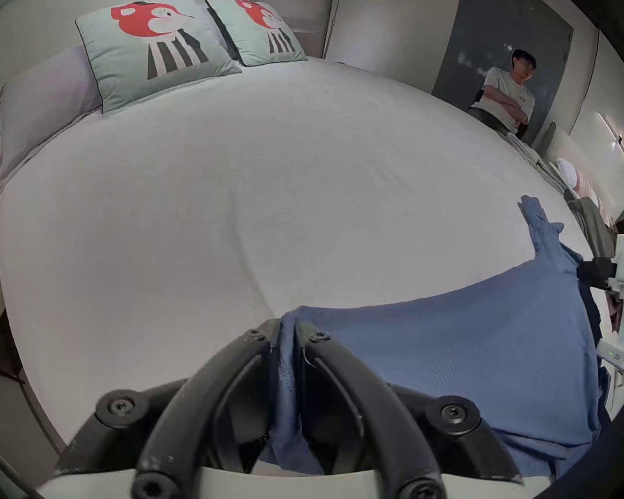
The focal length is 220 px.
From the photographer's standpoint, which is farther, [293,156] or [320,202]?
[293,156]

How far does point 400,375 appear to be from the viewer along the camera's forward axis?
0.129 metres

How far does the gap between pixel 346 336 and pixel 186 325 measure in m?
0.105

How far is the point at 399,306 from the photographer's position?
15.6 centimetres

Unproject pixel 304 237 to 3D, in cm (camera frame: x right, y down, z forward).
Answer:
(-0.6, -1.0, 18.2)

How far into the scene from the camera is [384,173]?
26.0cm

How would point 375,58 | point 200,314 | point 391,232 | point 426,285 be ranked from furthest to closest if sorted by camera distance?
point 375,58 > point 391,232 > point 426,285 > point 200,314

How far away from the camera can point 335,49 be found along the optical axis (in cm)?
188.1

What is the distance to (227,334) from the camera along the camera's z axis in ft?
0.416

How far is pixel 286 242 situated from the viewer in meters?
0.177

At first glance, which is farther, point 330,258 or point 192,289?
point 330,258

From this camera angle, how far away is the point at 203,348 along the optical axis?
0.118 m

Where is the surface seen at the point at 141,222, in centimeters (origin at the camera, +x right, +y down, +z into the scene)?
(-15.3, -2.1, 16.0)

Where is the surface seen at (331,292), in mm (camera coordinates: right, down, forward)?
(14, 31, 158)

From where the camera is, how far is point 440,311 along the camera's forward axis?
0.513 feet

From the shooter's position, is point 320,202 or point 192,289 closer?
point 192,289

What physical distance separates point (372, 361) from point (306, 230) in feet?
0.374

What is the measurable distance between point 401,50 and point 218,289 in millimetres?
2842

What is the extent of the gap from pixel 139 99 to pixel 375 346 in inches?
23.92

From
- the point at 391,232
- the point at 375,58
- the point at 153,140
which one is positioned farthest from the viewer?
the point at 375,58

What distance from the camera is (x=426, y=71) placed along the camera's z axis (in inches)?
67.15

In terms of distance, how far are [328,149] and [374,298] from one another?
0.662ft

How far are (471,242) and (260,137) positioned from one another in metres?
0.295
